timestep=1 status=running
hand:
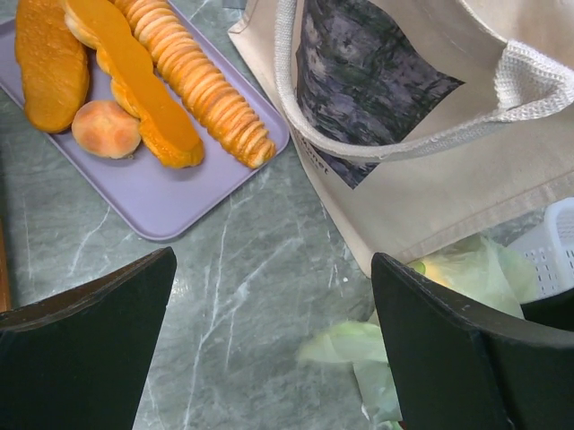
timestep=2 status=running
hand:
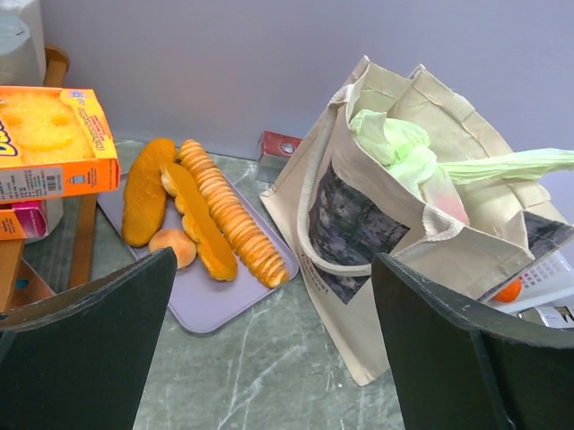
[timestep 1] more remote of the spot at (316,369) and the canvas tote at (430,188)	the spot at (316,369)
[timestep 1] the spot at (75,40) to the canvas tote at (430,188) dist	39.0 centimeters
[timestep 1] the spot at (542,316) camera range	30.6 centimeters
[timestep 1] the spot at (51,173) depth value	36.3 centimeters
